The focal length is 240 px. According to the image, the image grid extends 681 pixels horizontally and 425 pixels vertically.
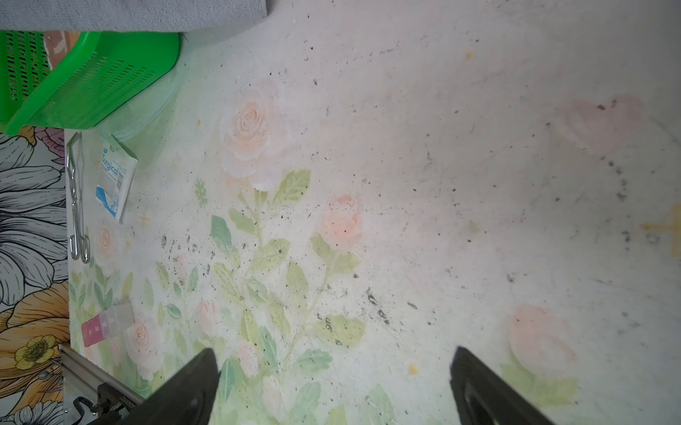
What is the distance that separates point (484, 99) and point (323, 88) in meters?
0.132

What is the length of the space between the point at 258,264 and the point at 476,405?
227mm

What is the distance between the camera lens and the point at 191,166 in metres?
0.311

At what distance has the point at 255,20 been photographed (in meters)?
0.254

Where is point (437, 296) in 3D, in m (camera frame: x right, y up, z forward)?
(0.079, -0.052, 0.182)

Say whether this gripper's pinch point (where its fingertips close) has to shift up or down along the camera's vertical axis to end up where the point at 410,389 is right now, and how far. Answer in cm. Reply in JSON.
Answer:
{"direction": "down", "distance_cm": 7.5}

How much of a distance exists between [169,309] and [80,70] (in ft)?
0.957

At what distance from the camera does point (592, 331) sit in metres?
0.143

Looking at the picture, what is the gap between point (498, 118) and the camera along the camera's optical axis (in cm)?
16.1

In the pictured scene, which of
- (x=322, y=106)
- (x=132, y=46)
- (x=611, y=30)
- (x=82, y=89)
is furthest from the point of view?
(x=82, y=89)

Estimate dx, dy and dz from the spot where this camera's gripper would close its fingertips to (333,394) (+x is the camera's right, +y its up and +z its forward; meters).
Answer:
(0.001, -0.100, 0.131)

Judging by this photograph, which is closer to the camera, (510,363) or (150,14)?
(510,363)

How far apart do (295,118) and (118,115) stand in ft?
1.189

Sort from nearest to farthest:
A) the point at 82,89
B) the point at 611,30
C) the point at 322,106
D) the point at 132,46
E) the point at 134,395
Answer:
the point at 611,30
the point at 322,106
the point at 132,46
the point at 82,89
the point at 134,395

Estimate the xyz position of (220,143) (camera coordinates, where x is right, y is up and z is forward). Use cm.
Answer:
(-13.6, 9.0, 28.5)

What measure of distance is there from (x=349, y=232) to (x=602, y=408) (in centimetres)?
19.0

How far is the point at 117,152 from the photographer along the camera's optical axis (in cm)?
38.0

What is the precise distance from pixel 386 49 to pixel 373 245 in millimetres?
151

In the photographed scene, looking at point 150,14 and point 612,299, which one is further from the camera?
point 150,14

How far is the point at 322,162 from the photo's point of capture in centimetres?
22.3

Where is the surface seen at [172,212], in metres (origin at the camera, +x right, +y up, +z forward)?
(-0.228, 0.016, 0.334)

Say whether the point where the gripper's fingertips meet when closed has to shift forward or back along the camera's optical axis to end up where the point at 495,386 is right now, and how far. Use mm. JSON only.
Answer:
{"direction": "back", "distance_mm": 25}

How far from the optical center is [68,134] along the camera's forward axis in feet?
1.591

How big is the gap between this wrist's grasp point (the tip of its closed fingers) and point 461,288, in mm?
124

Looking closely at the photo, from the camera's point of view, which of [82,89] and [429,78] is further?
[82,89]

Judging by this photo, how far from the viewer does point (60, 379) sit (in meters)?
0.551

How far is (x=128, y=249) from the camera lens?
0.392m
